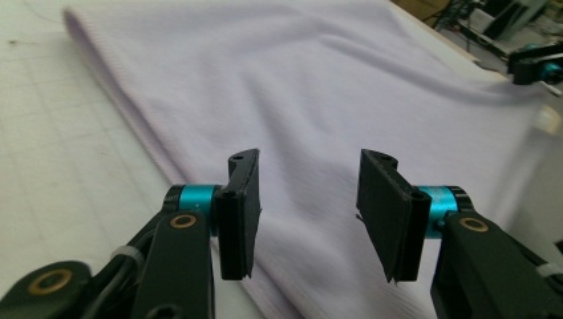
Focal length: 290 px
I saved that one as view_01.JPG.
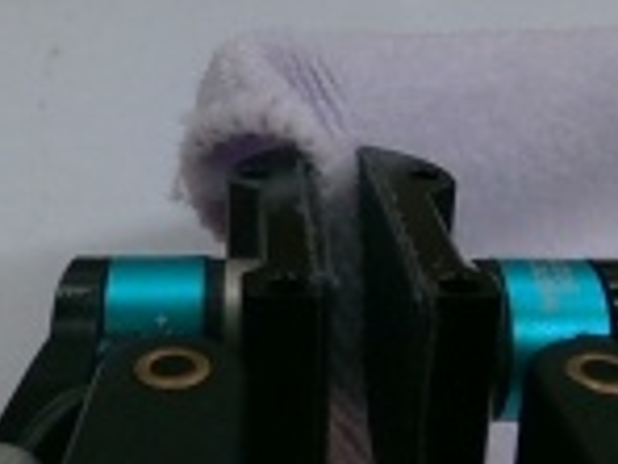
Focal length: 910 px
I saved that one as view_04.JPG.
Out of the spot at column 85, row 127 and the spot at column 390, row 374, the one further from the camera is the spot at column 85, row 127.
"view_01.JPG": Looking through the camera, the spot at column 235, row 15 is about 0.264 m away.
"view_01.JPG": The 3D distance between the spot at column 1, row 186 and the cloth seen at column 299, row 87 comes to 0.186 m.
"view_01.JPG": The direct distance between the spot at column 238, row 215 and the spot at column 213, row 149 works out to 0.103 m.
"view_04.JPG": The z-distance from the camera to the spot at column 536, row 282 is 0.088 m.
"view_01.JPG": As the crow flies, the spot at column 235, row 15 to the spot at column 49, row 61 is 0.152 m.
